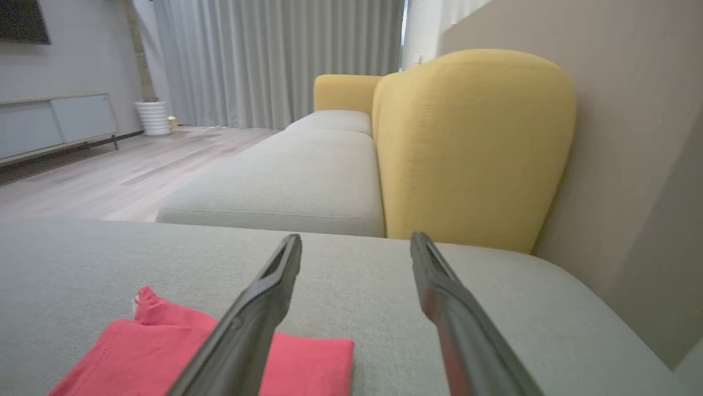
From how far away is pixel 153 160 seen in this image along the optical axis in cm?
217.1

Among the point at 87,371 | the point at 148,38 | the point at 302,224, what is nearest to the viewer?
the point at 87,371

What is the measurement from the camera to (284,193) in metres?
0.68

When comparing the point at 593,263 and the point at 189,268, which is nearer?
the point at 189,268

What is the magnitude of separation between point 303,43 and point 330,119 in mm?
1979

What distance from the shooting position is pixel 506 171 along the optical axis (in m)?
0.49

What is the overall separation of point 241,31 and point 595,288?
406.8 centimetres

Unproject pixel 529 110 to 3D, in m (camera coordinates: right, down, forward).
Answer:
(0.300, -0.186, 0.452)

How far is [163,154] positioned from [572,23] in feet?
9.12

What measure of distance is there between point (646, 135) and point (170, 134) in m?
3.91

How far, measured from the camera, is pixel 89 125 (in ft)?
7.00

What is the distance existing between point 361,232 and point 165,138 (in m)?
3.23

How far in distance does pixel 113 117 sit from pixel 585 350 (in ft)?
10.90

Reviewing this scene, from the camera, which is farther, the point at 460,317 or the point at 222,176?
the point at 222,176

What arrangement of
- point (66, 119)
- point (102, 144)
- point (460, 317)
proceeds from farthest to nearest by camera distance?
point (102, 144) → point (66, 119) → point (460, 317)

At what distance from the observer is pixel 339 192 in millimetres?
703

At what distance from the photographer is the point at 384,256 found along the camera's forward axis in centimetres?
41.2

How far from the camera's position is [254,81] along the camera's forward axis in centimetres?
345.6

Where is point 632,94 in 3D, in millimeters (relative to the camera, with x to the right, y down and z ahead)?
(427, -192, 390)

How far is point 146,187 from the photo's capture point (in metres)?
1.64

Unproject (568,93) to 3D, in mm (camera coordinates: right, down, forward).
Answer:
(369, -216, 450)

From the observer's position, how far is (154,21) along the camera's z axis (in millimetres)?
3130

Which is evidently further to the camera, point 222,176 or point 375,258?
point 222,176
